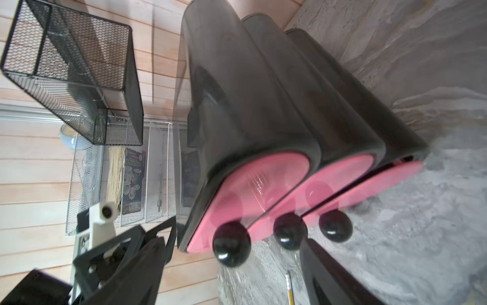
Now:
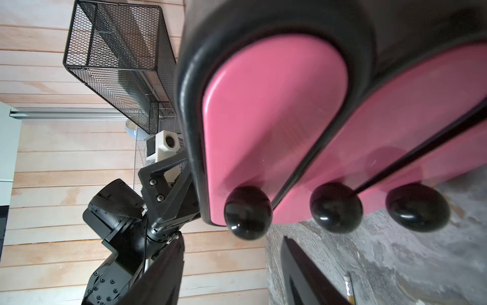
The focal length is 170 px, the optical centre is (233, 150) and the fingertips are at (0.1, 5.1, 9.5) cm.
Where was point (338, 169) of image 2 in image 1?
[292, 205]
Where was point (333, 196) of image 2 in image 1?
[287, 225]
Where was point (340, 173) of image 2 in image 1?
[293, 207]
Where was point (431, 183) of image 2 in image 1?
[342, 209]
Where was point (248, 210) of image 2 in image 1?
[235, 241]
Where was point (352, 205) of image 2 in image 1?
[301, 229]
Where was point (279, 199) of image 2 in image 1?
[251, 226]
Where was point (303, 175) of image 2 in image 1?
[270, 210]
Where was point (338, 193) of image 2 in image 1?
[293, 222]
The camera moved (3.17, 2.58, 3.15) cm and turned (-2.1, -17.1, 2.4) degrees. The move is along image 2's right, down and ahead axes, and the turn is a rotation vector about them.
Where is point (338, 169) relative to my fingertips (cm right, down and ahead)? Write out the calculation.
Match in image 1: (292, 205)
Lens distortion: small, but non-square pixels can throw off triangulation
Depth ≈ 9.2 cm
Right of the camera = (x - centre x) × depth / focal length = (338 - 233) × 9.2 / 170 = 5.7 cm
Down from the camera = (y - centre y) × depth / focal length = (169 - 150) × 9.2 / 170 = 1.0 cm
Offset = (right, down, depth) - fingertips = (5.7, 1.0, 9.2) - (0.1, 5.1, 9.5) = (5.6, -4.1, -0.3) cm
Would the fingertips close on that exact spot? no
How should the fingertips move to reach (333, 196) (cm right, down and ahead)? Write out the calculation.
Match in image 1: (287, 225)
Lens distortion: small, but non-square pixels can throw off triangulation
Depth ≈ 9.7 cm
Right of the camera = (x - centre x) × depth / focal length = (333 - 233) × 9.7 / 170 = 5.7 cm
Down from the camera = (y - centre y) × depth / focal length = (196 - 150) × 9.7 / 170 = 2.6 cm
Offset = (right, down, depth) - fingertips = (5.7, 2.6, 9.7) - (0.1, 5.1, 9.5) = (5.6, -2.5, 0.2) cm
Would the fingertips close on that exact spot? no
